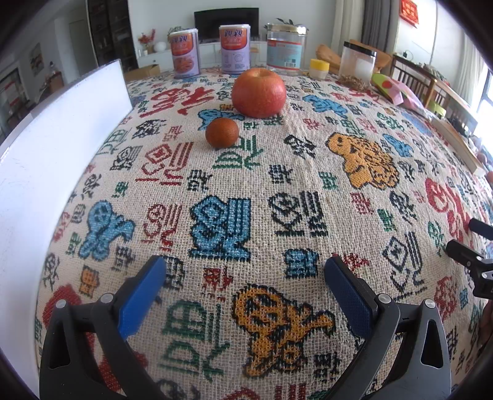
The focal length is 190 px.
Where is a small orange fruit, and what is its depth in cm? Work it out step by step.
Pixel: (222, 132)
Edges: (205, 133), (239, 133)
Size in the image = 239 - 205 = 34 px
True size ≈ 3.2 cm
Depth = focal length × true size / size in the image = 190 × 3.2 / 34 = 17.9 cm
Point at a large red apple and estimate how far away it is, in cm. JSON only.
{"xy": [258, 92], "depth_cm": 18.5}
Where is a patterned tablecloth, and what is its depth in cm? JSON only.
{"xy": [277, 190], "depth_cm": 15.0}
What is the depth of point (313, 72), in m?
0.345
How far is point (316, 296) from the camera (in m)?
0.100
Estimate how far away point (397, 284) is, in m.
0.096
